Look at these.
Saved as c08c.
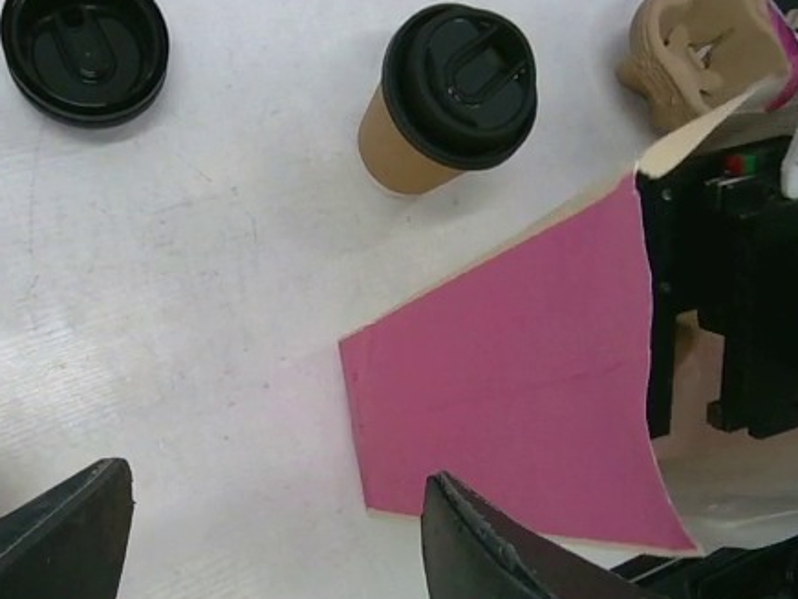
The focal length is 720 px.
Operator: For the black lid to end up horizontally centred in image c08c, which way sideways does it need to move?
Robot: right
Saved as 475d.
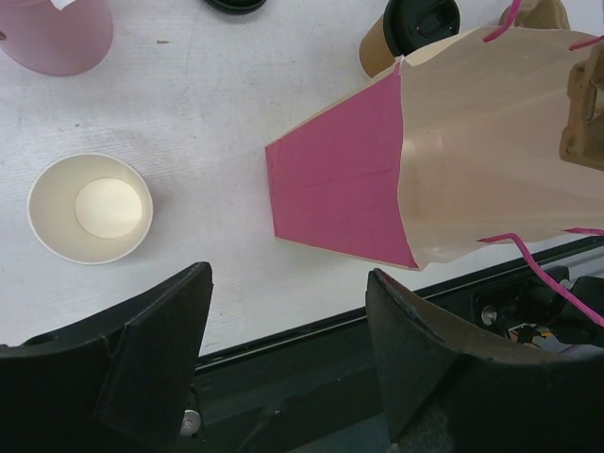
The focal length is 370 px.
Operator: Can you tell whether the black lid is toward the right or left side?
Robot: right
